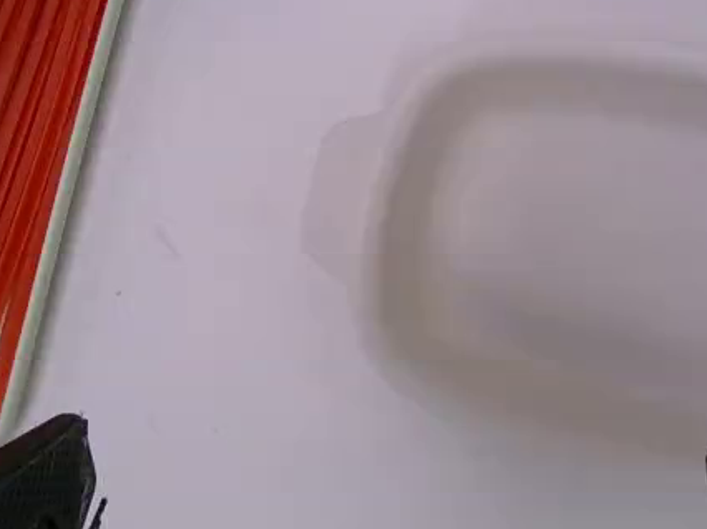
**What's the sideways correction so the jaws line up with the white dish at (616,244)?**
Should be 8.5 cm to the right.

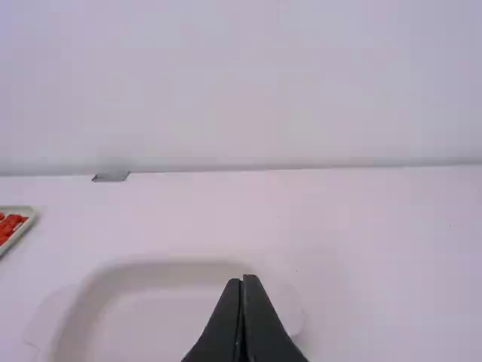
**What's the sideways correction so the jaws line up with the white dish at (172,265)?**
Should be 7.9 cm to the left.

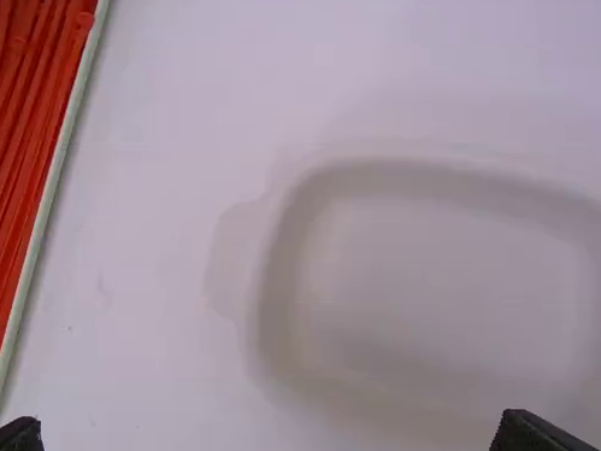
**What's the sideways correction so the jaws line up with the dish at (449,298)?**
Should be 9.8 cm to the right.

